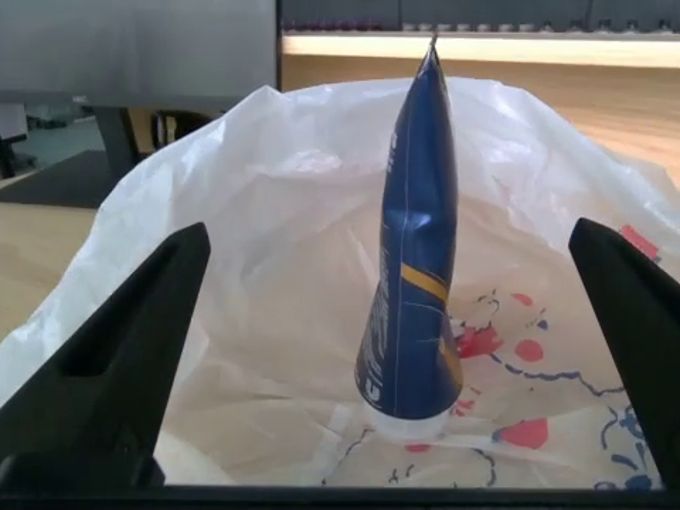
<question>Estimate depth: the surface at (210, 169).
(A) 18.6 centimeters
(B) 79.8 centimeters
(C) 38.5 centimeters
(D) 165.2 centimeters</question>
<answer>A</answer>
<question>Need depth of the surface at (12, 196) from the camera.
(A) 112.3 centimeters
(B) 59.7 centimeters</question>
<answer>B</answer>
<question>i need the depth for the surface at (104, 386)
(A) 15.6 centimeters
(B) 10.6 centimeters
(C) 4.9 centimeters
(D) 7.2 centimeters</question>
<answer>D</answer>
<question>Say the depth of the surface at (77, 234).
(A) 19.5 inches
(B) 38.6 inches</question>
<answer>A</answer>
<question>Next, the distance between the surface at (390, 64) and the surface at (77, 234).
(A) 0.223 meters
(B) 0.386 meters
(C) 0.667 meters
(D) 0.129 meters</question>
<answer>B</answer>
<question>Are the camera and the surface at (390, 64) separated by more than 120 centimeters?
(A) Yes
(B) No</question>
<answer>B</answer>
